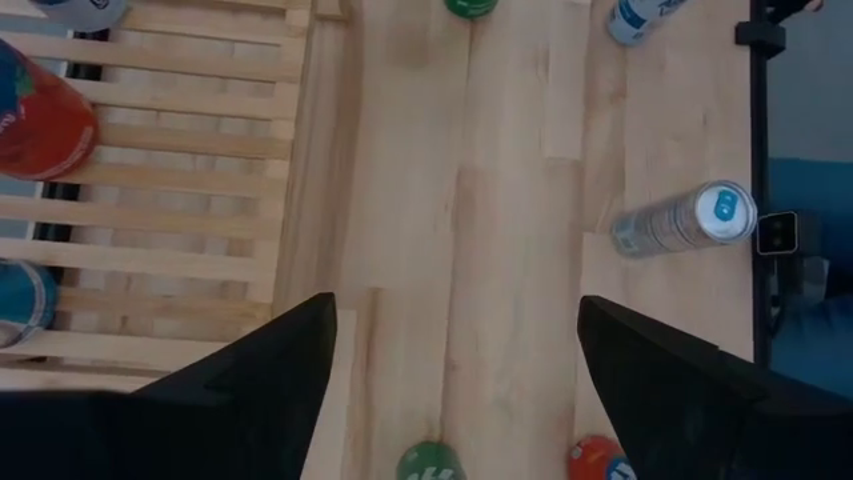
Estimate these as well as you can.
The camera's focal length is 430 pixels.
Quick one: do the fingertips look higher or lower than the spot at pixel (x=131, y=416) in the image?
Higher.

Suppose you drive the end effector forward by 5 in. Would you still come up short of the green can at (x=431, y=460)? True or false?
True.

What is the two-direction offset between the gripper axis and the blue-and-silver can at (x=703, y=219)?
8.0 in right, then 1.6 in down.

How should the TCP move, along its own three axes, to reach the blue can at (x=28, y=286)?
9.3 in left, then 1.9 in down, then 4.8 in forward.

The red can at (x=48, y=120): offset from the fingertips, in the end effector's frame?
8.6 in left, then 1.5 in up, then 5.7 in forward.

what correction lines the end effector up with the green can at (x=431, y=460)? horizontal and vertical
0.4 in left, then 9.8 in down.

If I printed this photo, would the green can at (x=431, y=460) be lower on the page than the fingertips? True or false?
True.

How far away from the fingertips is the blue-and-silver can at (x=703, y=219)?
Approx. 12.1 in.

